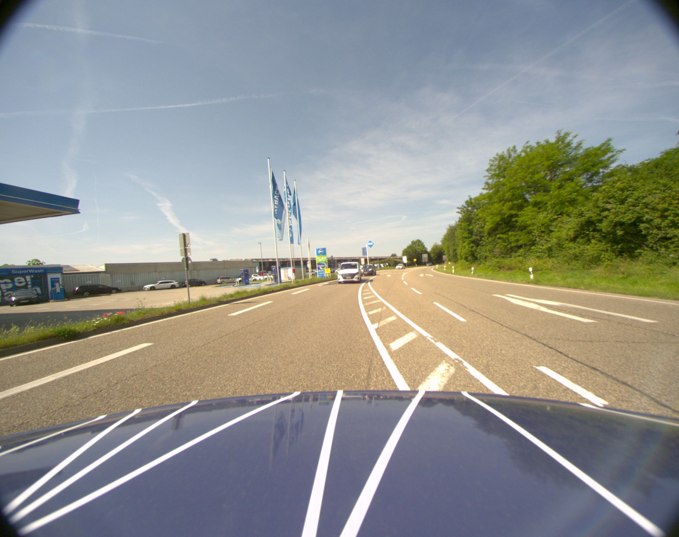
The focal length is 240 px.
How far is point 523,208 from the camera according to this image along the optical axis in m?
23.0

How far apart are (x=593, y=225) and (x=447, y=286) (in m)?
9.67

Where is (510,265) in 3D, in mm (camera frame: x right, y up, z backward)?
(16294, 274, -22961)

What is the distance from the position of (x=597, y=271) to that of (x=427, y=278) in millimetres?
13549

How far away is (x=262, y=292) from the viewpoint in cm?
1424

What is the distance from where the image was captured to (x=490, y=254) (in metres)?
28.3

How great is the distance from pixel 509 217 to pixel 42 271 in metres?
50.0

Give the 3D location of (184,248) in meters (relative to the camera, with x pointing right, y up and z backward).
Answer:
(-6.43, 0.84, -10.06)

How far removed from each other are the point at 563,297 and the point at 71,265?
6336 centimetres

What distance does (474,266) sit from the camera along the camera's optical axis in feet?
104

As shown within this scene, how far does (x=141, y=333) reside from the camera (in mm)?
6643

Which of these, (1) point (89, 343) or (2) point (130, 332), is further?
(2) point (130, 332)

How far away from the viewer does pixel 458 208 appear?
34057 millimetres

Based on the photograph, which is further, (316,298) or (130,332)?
(316,298)

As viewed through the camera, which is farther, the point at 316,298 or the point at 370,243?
the point at 370,243

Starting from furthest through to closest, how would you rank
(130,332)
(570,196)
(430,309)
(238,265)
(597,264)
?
(238,265) → (570,196) → (597,264) → (430,309) → (130,332)

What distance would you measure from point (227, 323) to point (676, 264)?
18788 mm

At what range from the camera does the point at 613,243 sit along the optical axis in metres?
14.3

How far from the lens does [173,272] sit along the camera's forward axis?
43.1 meters

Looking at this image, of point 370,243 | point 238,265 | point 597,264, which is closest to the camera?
point 597,264

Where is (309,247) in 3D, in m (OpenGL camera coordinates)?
(-3.25, 2.27, -26.21)

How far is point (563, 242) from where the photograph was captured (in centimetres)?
1765

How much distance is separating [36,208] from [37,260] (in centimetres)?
3231
